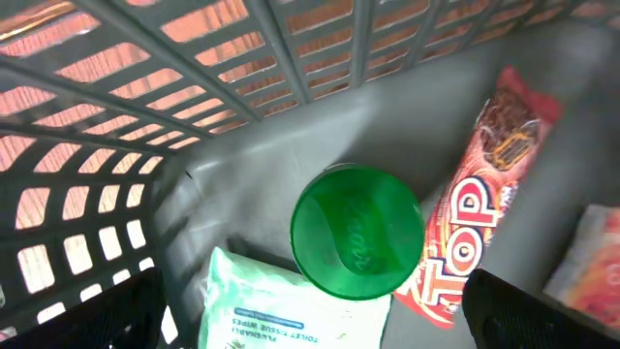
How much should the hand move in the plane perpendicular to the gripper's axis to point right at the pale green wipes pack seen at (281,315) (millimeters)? Approximately 21mm left and 112mm down.
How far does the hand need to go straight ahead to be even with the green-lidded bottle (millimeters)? 53mm ahead.
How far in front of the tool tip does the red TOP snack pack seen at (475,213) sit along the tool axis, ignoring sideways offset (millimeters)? Around 107mm to go.
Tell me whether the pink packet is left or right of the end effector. Right, that's it.
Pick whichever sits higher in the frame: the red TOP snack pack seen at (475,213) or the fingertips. The red TOP snack pack seen at (475,213) is higher in the frame.
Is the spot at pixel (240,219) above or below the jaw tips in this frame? In the frame, the spot at pixel (240,219) is above the jaw tips.
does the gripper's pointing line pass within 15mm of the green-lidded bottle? No.
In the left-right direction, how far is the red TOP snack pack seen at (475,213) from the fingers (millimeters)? Approximately 110mm right.
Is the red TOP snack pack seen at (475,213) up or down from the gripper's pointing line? It's down.
